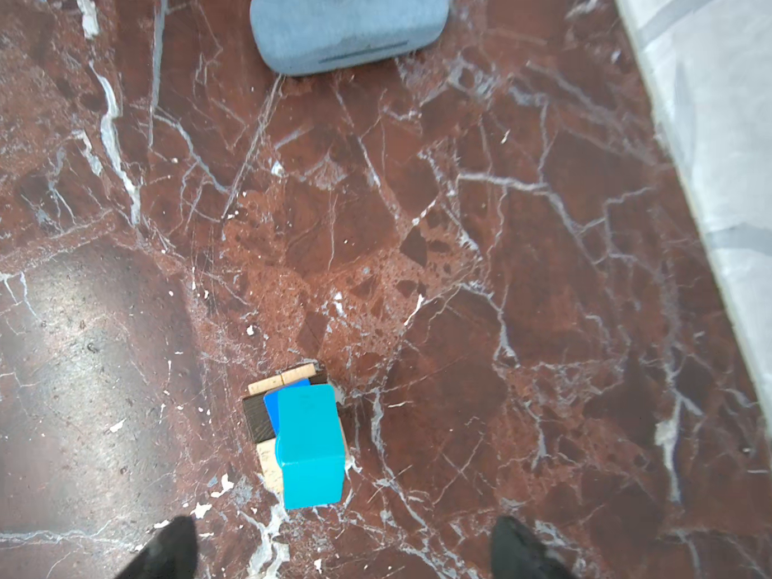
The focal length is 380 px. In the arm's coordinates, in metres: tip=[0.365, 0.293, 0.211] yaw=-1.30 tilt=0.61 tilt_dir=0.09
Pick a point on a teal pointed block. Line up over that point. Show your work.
Teal pointed block: pixel (310, 444)
Going straight down, the gripper lands at: (313, 458)
Error right in the image ≈ -0.001 m
Error up in the image ≈ 0.005 m
Image right, in the arm's axes = (cos(yaw), sin(yaw)) = (cos(-1.30), sin(-1.30)) = (0.267, -0.964)
Image up, in the arm's axes = (-sin(yaw), cos(yaw)) = (0.964, 0.267)
Move = error right × image right + error up × image up = -0.001 × (0.267, -0.964) + 0.005 × (0.964, 0.267) = (0.005, 0.002) m
Target = tip + move = (0.365, 0.293) + (0.005, 0.002) = (0.370, 0.295) m
Length of the move = √(0.005² + 0.002²) = 0.005 m
Lined up already (within 0.02 m)? 0.005 < 0.02, so yes
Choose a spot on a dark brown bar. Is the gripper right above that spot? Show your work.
Dark brown bar: pixel (258, 424)
Going straight down, the gripper lands at: (313, 458)
Error right in the image ≈ -0.031 m
Error up in the image ≈ 0.004 m
Image right, in the arm's axes = (cos(yaw), sin(yaw)) = (cos(-1.30), sin(-1.30)) = (0.267, -0.964)
Image up, in the arm's axes = (-sin(yaw), cos(yaw)) = (0.964, 0.267)
Move = error right × image right + error up × image up = -0.031 × (0.267, -0.964) + 0.004 × (0.964, 0.267) = (-0.004, 0.031) m
Target = tip + move = (0.365, 0.293) + (-0.004, 0.031) = (0.361, 0.324) m
Length of the move = √((-0.004)² + 0.031²) = 0.031 m
Lined up (within 0.02 m)? 0.031 ≥ 0.02, so no
